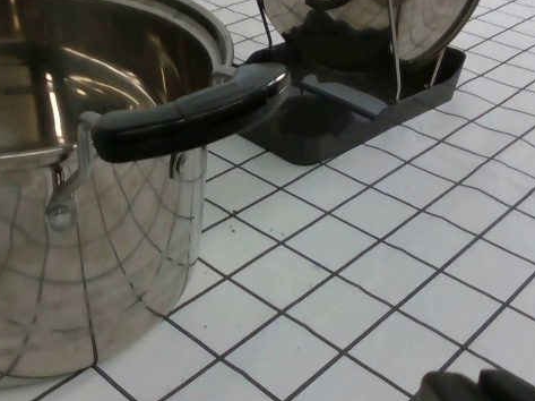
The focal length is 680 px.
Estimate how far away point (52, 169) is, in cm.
24.7
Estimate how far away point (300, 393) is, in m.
0.343
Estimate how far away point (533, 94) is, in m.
0.674
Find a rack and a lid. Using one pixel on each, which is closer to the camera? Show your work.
Rack: pixel (354, 104), depth ≈ 54.5 cm
Lid: pixel (365, 8), depth ≈ 49.3 cm
Depths: 49.3 < 54.5
Closer: lid
